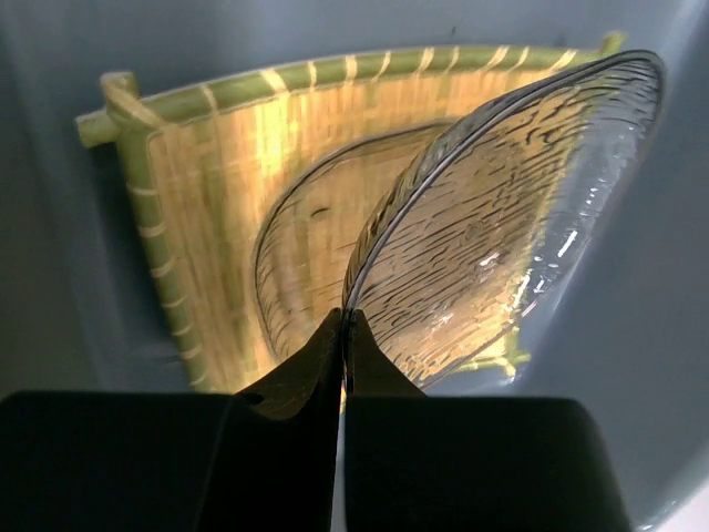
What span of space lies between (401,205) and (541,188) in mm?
77

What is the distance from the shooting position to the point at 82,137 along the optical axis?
0.12 m

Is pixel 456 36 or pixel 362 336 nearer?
pixel 362 336

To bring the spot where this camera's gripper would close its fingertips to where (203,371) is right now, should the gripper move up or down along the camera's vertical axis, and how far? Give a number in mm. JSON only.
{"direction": "down", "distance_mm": 33}

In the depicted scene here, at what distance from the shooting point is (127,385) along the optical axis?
0.20m

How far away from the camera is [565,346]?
34.8 centimetres

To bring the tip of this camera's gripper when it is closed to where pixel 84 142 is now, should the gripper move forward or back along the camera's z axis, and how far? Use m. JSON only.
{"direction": "back", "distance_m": 0.030}

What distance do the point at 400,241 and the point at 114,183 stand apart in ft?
0.33

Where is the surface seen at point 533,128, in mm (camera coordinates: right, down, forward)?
(55, -44, 142)

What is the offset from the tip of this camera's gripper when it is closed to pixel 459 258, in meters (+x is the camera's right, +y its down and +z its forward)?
(0.043, -0.021, 0.021)

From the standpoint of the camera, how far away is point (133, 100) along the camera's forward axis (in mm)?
121

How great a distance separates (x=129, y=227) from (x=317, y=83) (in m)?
0.09

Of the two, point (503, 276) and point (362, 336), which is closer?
point (362, 336)

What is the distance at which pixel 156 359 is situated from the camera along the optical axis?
20.0cm

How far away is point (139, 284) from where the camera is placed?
0.17 m

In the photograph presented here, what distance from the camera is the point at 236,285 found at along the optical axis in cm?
19.3

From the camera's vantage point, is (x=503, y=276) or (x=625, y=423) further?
(x=625, y=423)

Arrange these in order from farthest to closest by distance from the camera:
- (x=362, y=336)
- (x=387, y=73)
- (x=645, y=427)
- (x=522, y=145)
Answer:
(x=645, y=427), (x=387, y=73), (x=522, y=145), (x=362, y=336)

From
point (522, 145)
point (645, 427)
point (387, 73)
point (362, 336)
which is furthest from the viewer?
point (645, 427)

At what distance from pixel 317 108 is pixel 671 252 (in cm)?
24.1

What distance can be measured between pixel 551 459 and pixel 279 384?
0.06m

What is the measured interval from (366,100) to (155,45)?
0.08 m

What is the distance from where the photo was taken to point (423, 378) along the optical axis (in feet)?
0.69

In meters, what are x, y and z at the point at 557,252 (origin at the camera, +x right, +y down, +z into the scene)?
(0.090, -0.005, 0.201)

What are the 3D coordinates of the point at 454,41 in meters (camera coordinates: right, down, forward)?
(0.038, -0.093, 0.182)

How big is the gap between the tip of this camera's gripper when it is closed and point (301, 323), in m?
0.08

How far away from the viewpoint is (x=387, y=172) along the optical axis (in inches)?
7.73
